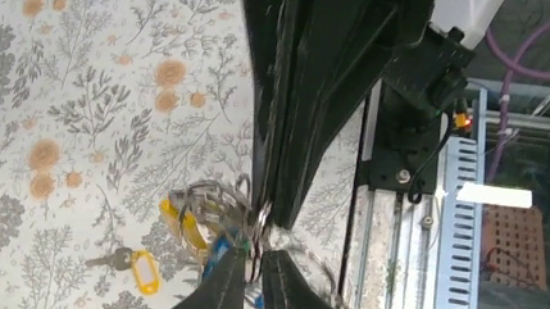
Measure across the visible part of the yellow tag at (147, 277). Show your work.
Real size ≈ 4.7 cm
Opposite edges: (139, 252), (152, 293)
Size in the image = √((152 − 139)² + (293 − 252)²) = 43 px
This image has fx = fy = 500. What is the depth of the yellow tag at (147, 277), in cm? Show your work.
Depth = focal length × real size / size in the image = 500 × 4.7 / 43 = 54.7 cm
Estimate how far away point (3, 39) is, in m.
0.669
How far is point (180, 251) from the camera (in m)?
0.532
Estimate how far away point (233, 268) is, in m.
0.125
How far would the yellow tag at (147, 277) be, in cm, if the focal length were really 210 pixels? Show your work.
Depth = focal length × real size / size in the image = 210 × 4.7 / 43 = 23.0 cm
